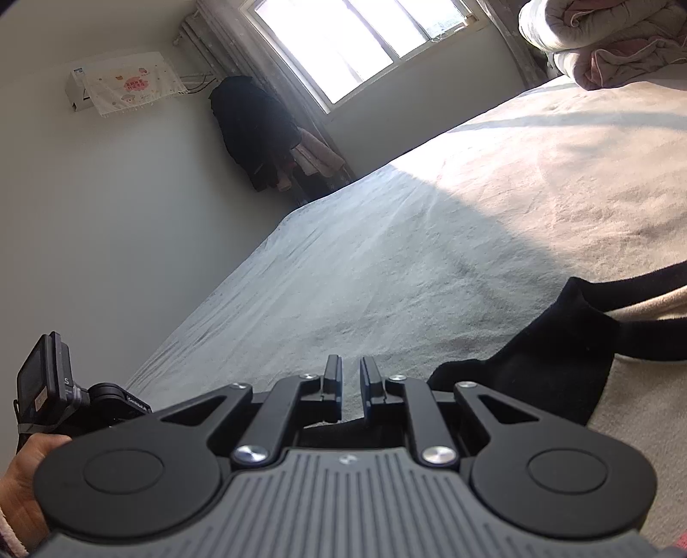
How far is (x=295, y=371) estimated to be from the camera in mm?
302

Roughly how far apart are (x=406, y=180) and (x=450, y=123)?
1.561 meters

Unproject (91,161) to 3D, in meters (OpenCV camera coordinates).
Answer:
(-1.431, -0.699, 1.272)

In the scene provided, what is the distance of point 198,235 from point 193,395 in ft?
5.396

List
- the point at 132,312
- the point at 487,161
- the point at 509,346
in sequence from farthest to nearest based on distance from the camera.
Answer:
the point at 132,312, the point at 487,161, the point at 509,346

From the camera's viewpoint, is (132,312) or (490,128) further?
(132,312)

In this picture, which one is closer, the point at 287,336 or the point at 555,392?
the point at 555,392

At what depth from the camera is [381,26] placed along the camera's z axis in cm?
175.4

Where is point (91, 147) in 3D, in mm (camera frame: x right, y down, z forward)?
(-1461, -791, 1268)

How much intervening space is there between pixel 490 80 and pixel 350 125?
108.2 centimetres

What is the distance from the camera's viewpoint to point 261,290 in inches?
27.05

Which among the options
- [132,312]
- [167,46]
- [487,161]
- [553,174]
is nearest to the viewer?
[553,174]

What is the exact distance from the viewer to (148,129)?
5.357 ft

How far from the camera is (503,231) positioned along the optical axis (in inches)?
10.69

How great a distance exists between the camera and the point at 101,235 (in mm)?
1298

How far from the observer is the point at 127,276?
1.393 metres

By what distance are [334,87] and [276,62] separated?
51.5 centimetres

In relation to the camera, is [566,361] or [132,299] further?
[132,299]

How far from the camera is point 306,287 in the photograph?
50.2 cm

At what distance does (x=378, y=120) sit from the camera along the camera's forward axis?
2.084 meters

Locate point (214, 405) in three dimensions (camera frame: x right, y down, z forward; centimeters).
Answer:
(-3.6, 3.3, 7.7)

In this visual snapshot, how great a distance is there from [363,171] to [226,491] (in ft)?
8.155

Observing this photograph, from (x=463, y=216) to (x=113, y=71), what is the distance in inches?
94.75
